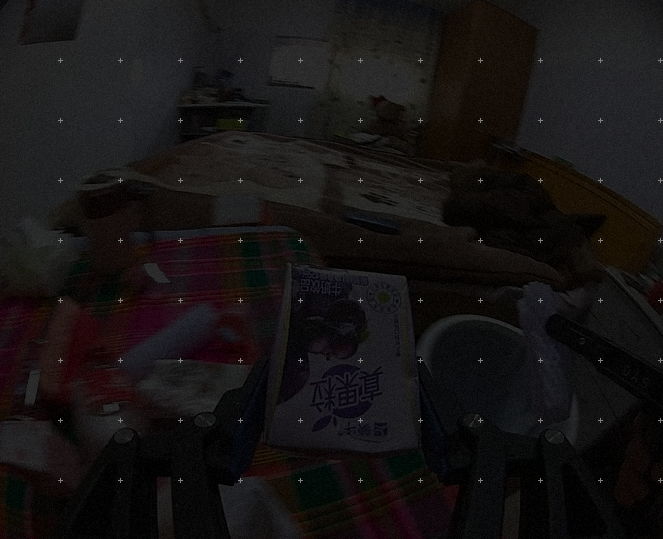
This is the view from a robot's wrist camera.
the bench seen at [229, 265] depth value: 0.380 meters
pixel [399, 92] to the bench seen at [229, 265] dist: 2.562 meters
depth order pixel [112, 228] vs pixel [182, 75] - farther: pixel [182, 75]
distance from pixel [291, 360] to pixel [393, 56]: 2.830 meters
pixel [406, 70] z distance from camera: 2.123 meters
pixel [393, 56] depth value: 2.060 meters
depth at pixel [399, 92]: 2.239 meters
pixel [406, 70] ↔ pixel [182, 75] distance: 1.926 meters
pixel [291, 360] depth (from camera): 0.092 meters
